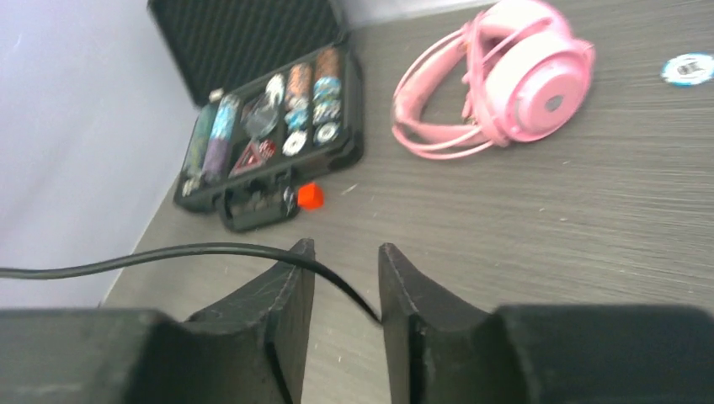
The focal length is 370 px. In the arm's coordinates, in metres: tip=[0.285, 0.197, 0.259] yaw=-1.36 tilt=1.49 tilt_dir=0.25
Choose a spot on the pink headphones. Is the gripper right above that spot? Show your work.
Pink headphones: at (529, 79)
Spot straight below the gripper: (478, 362)
Gap right in the picture ≈ 0.112 m
Gap up in the picture ≈ 0.215 m
Picture right, in the arm's axes = (cos(yaw), sin(yaw)) = (cos(-1.36), sin(-1.36)) = (0.209, -0.978)
Picture up, in the arm's axes = (-sin(yaw), cos(yaw)) = (0.978, 0.209)
Move = gap right * picture right + gap up * picture up = 0.112 * (0.209, -0.978) + 0.215 * (0.978, 0.209) = (0.234, -0.065) m
New position = tip + move = (0.285, 0.197) + (0.234, -0.065) = (0.519, 0.132) m
Distance to move = sqrt(0.234^2 + (-0.065)^2) = 0.243 m
Lined up (within 0.02 m)? 0.243 >= 0.02, so no
